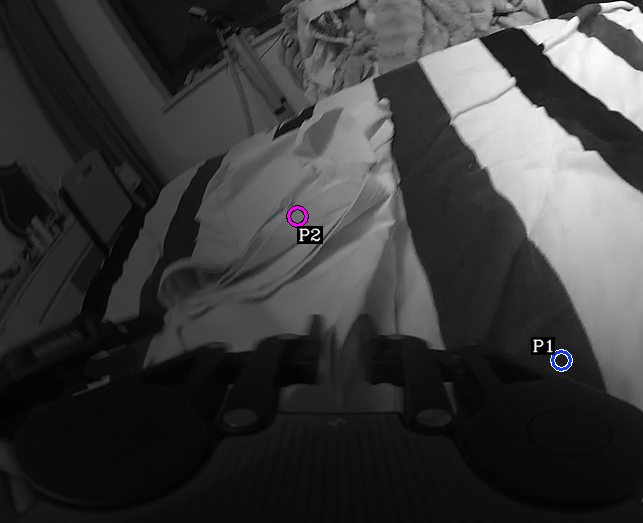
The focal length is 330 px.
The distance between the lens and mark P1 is 0.135 m.
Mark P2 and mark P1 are 0.191 m apart.
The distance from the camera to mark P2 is 0.230 m.
